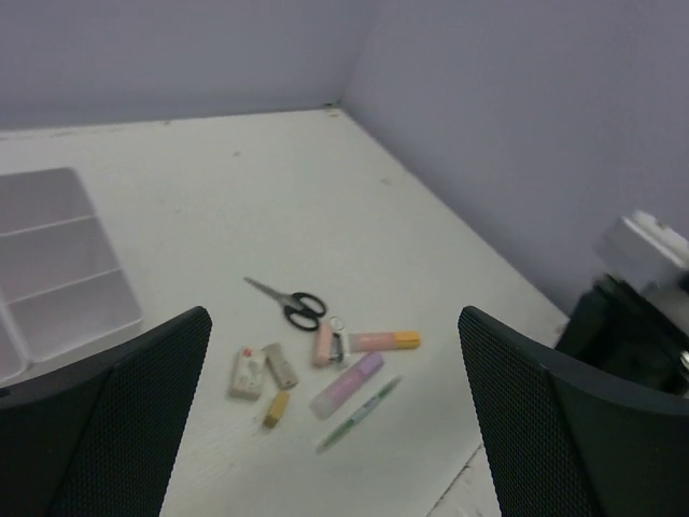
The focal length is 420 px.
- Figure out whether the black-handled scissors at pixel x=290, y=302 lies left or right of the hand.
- left
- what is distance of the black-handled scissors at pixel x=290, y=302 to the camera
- ~55 cm
